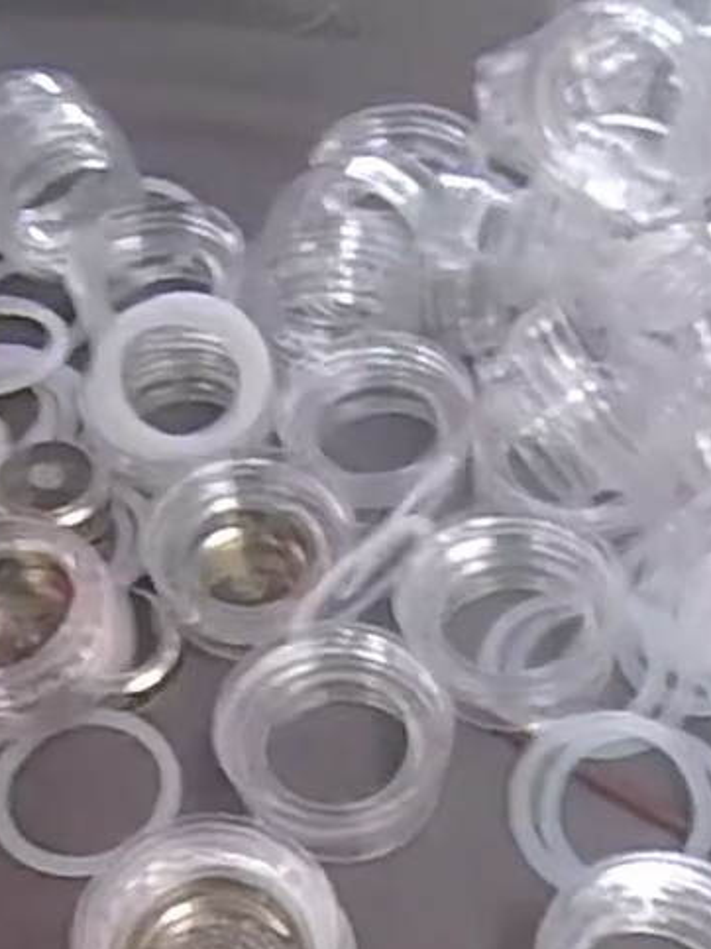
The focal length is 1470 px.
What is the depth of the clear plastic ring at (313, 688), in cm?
44.6
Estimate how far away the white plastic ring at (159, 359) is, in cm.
52.2
